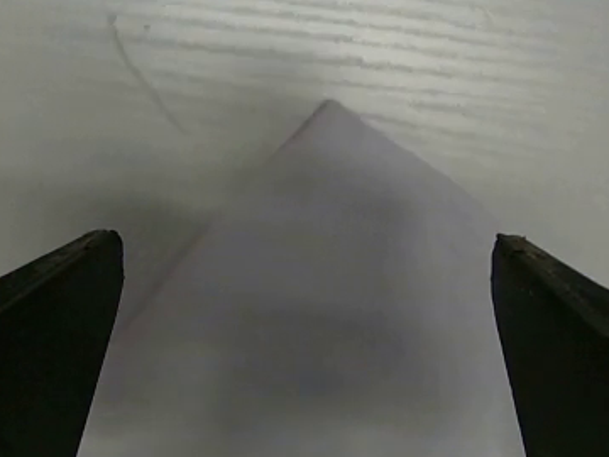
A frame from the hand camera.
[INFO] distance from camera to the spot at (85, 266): 13.1 centimetres
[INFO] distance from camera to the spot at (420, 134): 19.9 centimetres
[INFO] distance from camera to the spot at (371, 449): 22.1 centimetres
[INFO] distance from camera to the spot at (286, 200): 20.2 centimetres
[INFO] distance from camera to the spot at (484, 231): 20.6 centimetres
